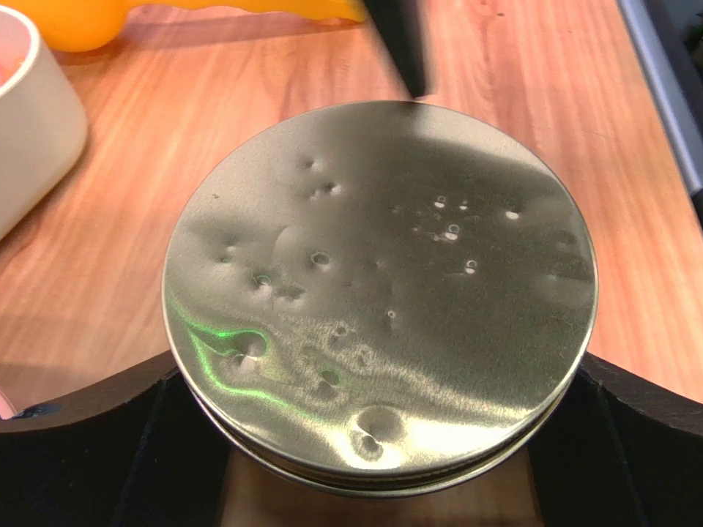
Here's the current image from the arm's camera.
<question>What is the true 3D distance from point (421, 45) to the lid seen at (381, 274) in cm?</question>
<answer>Around 4.9 cm.</answer>
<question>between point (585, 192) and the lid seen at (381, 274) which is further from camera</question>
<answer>Point (585, 192).</answer>
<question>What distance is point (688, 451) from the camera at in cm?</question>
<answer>Around 6.0 cm.</answer>
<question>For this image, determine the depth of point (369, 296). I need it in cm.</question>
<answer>Around 8.3 cm.</answer>
